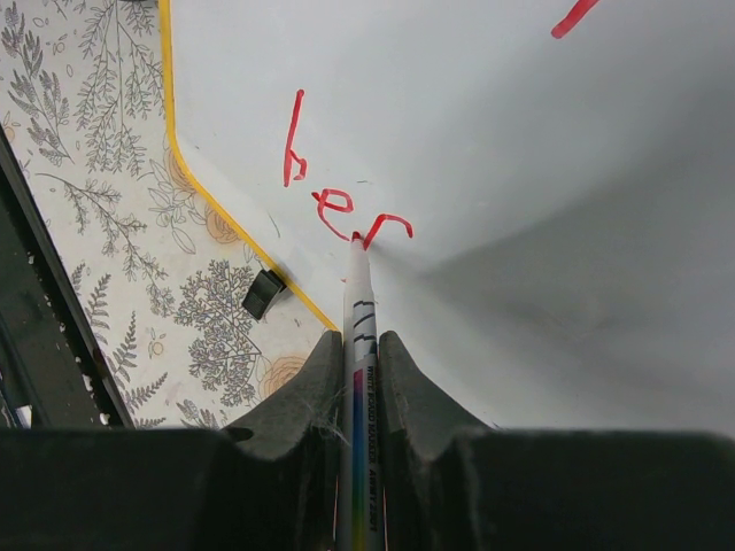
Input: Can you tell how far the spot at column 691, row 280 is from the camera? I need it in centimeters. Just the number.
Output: 11.3
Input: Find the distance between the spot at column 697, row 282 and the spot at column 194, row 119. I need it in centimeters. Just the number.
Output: 20.5
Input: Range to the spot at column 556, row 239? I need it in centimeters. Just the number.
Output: 13.2
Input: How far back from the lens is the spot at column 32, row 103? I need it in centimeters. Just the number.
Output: 31.7
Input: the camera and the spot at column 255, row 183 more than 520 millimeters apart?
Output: Nope.
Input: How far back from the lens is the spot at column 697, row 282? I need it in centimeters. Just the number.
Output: 11.2
